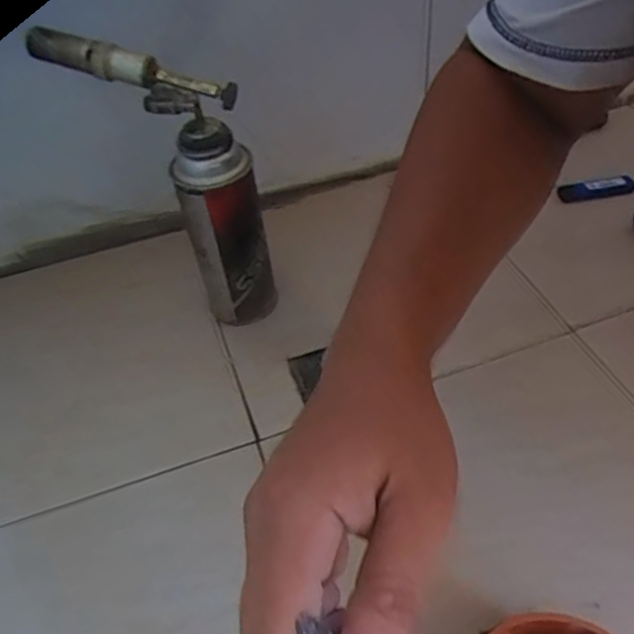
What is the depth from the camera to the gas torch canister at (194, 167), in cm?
50.6
